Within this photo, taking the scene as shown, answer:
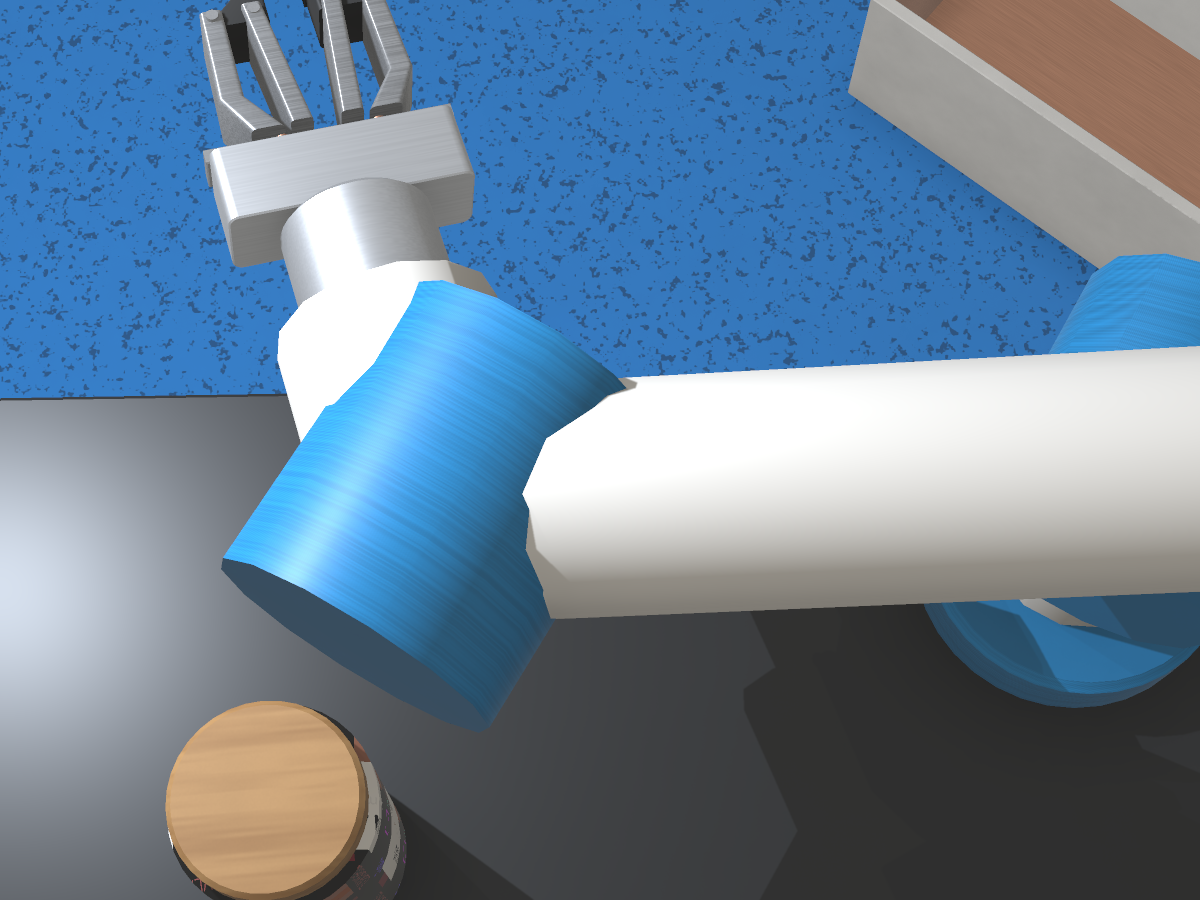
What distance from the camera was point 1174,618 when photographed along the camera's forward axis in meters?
0.707

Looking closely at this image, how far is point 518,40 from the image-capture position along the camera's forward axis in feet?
5.957

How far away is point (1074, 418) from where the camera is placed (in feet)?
1.909

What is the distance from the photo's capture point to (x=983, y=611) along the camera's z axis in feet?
2.699

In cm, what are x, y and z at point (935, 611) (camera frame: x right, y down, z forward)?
(14.2, 6.8, 84.1)

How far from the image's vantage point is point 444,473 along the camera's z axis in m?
0.588

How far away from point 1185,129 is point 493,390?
1330mm

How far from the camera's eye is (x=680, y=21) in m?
1.824

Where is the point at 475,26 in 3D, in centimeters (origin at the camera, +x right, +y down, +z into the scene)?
(-11.4, -38.9, 182.0)

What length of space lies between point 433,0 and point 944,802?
118.4 cm

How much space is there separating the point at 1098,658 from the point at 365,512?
14.40 inches

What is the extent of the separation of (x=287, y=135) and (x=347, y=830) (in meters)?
0.240

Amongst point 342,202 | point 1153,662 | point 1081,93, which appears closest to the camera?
point 342,202

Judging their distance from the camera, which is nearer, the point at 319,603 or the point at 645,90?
the point at 319,603

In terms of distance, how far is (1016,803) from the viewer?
2.726 feet

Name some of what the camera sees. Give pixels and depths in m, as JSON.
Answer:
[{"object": "jar", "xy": [283, 810], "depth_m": 0.687}]

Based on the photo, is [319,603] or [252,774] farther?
[252,774]

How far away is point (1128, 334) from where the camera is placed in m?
0.701
